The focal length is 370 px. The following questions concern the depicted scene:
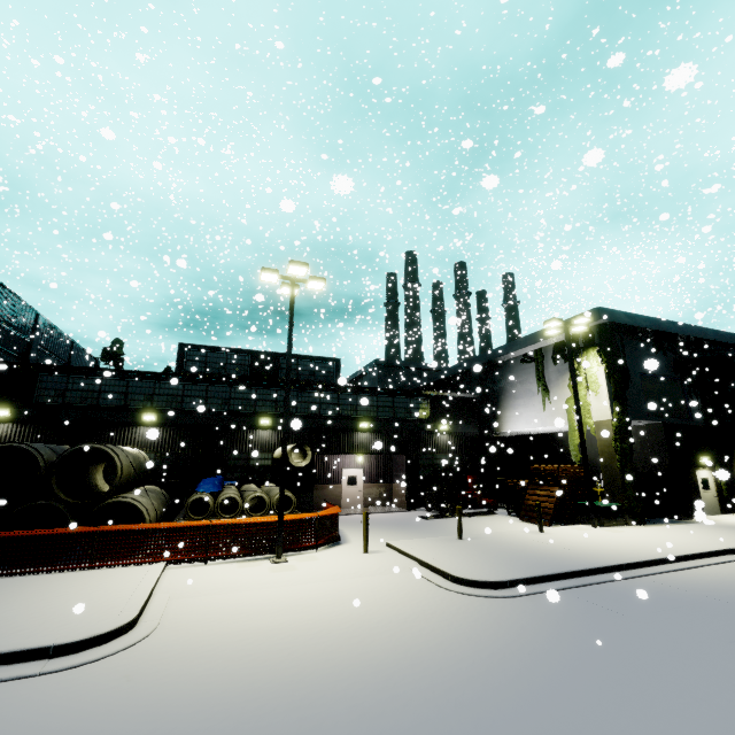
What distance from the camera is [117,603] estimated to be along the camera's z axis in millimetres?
7922

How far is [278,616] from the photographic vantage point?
7898mm

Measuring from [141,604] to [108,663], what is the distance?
1797 millimetres

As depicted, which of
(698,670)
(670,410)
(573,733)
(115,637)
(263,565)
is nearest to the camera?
(573,733)

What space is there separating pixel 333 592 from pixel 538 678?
5.17m

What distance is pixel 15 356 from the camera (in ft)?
93.0

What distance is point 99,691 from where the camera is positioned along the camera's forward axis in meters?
5.33

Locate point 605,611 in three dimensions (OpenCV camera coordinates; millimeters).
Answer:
(5263, 5390, 8117)

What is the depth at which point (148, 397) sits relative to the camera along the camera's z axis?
65.0ft

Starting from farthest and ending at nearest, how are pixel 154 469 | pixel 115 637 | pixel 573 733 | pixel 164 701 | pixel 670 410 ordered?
pixel 670 410
pixel 154 469
pixel 115 637
pixel 164 701
pixel 573 733

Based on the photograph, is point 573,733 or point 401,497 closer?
point 573,733

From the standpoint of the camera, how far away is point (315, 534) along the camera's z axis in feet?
43.0

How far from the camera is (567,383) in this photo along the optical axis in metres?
21.4

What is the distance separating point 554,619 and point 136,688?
7.70 metres

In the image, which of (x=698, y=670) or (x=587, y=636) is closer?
(x=698, y=670)

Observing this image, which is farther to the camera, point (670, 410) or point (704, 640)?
point (670, 410)

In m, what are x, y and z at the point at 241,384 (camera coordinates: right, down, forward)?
(-7.37, 0.98, 21.55)

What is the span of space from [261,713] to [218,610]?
395 centimetres

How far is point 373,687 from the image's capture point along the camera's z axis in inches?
213

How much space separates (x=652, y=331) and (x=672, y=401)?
4.43m

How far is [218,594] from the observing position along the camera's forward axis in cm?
919

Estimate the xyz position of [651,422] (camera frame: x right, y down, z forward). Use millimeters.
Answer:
(15300, 2936, 19781)

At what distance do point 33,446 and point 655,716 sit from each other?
54.1 ft
